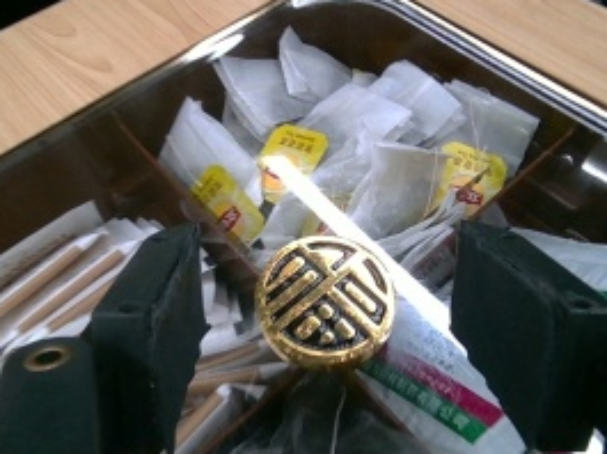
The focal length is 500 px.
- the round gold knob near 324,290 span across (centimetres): 3
